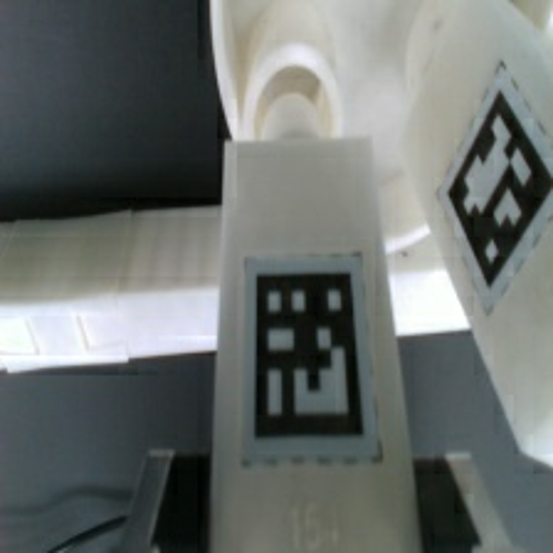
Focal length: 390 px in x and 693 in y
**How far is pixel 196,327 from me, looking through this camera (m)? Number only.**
0.157

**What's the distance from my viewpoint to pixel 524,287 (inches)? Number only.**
3.6

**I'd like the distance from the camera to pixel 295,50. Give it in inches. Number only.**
4.6

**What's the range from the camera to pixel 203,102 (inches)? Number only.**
6.0

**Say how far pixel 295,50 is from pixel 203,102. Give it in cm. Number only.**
5.1

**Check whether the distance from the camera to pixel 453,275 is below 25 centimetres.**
yes

